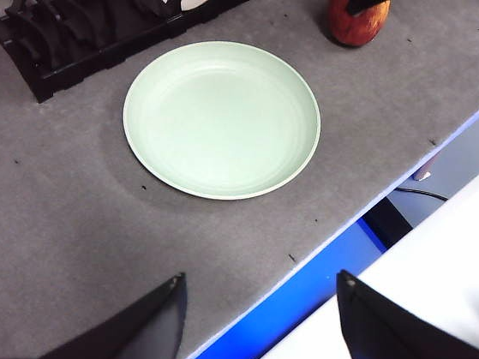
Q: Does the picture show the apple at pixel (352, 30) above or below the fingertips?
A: above
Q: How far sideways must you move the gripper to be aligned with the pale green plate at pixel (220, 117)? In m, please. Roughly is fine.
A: left by 0.05m
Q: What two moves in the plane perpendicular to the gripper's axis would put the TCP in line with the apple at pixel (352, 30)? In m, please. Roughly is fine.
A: right by 0.11m and up by 0.10m
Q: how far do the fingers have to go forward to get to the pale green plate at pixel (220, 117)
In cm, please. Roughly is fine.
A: ~31cm
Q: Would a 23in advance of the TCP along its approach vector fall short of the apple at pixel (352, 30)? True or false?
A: false
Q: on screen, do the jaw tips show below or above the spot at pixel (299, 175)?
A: below
